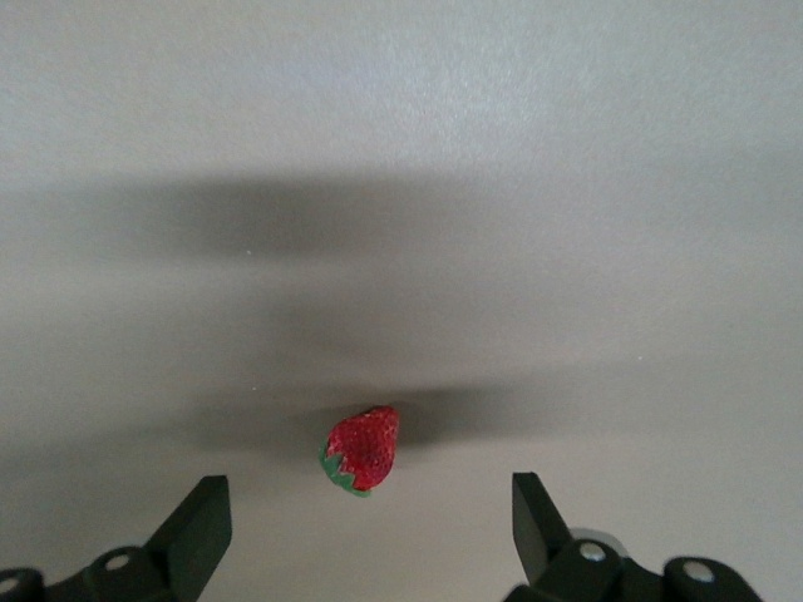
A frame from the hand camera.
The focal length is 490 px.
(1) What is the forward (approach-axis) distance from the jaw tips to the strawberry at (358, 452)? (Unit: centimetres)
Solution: 3.8
